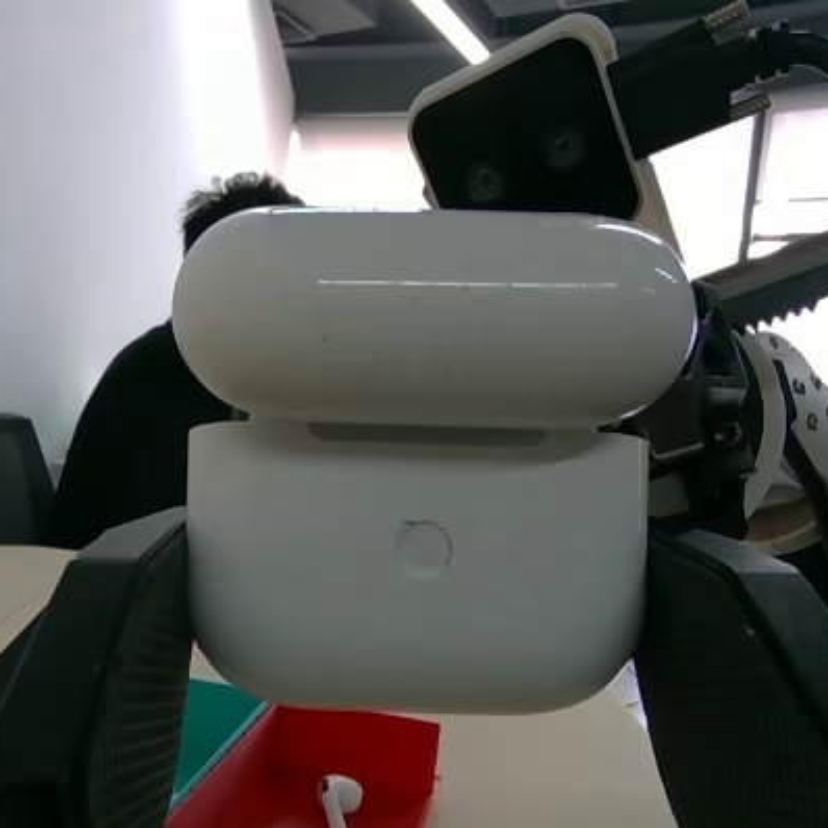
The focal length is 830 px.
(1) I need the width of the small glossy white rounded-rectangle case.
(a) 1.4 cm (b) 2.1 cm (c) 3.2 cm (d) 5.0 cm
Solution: d
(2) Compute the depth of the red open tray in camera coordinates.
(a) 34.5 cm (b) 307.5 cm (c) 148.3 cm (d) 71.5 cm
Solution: a
